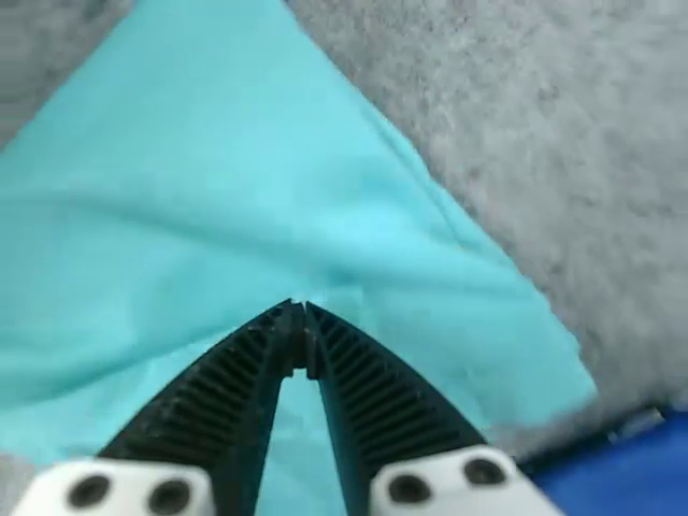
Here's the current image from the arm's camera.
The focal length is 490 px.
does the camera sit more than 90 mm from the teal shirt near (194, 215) yes
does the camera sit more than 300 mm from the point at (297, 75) no
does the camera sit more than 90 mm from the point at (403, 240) yes
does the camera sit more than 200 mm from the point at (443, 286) no
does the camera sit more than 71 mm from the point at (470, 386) yes
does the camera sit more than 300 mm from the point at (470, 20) no
